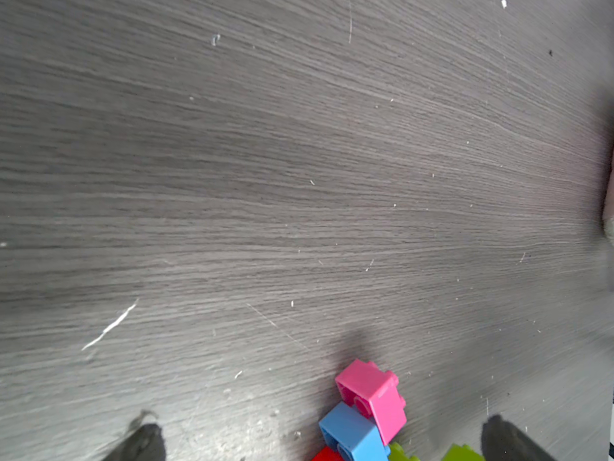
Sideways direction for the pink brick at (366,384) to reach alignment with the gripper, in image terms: left.
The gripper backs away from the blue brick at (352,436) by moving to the left.
